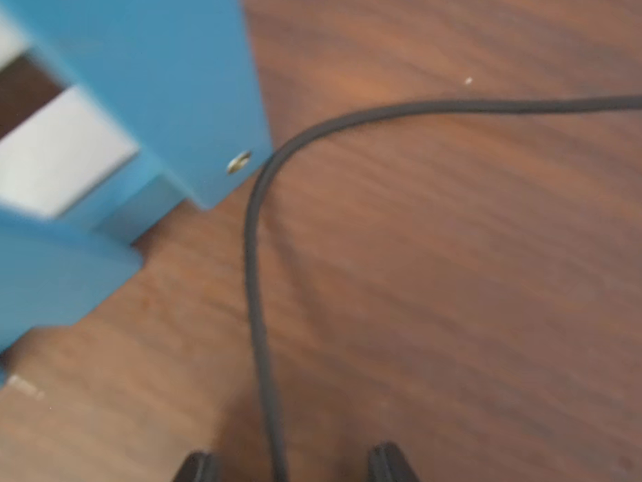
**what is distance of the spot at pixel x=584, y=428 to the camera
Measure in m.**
0.113

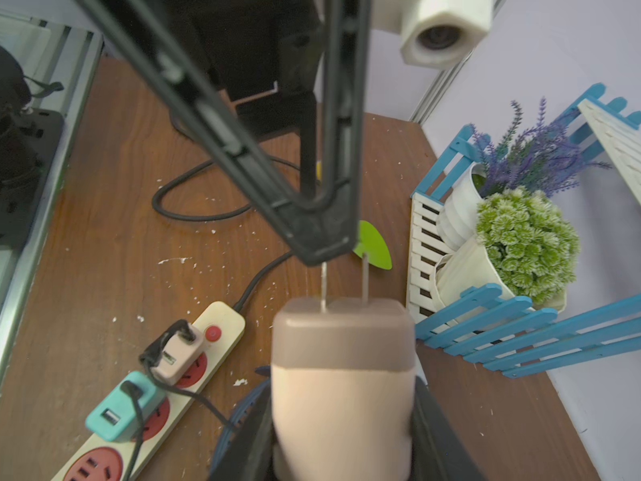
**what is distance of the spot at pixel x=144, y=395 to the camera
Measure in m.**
0.217

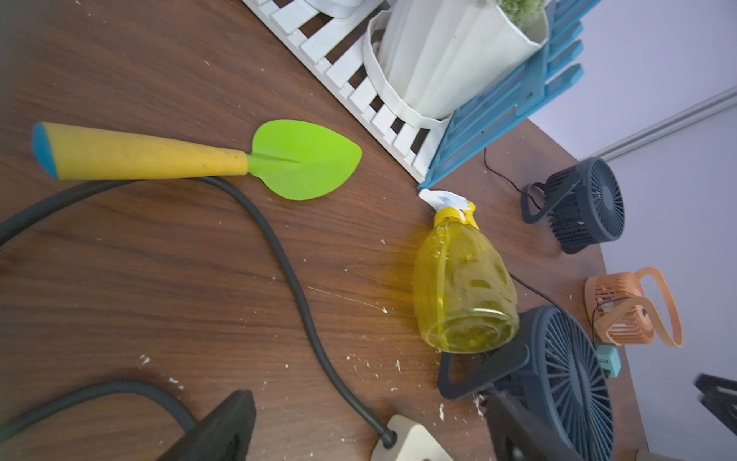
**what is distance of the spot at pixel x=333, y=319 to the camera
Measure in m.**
0.225

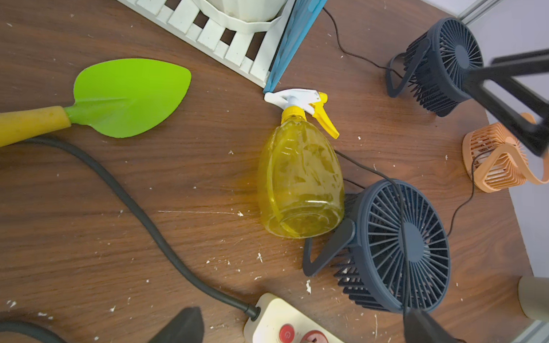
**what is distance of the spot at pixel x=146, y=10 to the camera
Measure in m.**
0.275

